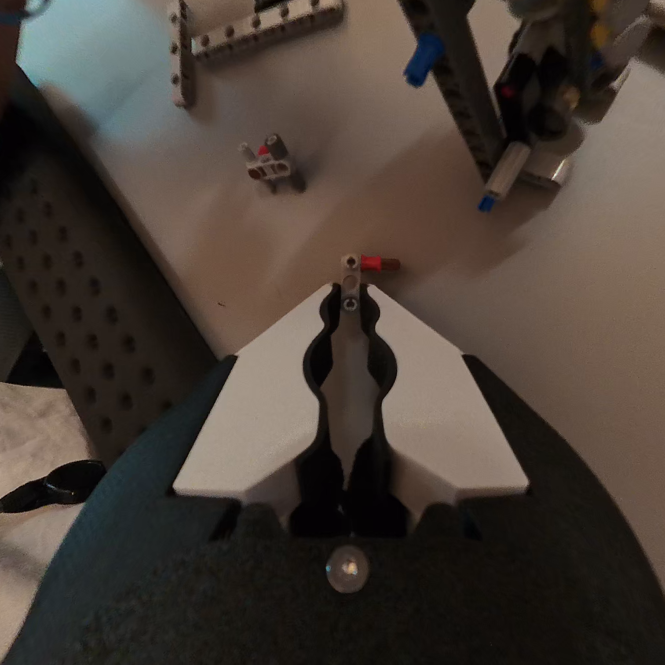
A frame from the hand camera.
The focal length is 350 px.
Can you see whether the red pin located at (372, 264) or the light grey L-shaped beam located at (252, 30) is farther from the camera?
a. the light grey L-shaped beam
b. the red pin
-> a
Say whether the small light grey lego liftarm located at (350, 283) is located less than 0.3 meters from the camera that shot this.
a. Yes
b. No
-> a
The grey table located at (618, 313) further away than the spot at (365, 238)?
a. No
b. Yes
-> a
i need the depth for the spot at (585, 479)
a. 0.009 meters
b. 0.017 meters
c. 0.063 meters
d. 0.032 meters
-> c
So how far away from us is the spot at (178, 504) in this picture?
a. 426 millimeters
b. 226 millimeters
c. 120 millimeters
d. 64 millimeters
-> d
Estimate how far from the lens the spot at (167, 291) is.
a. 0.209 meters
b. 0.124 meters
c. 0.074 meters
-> a
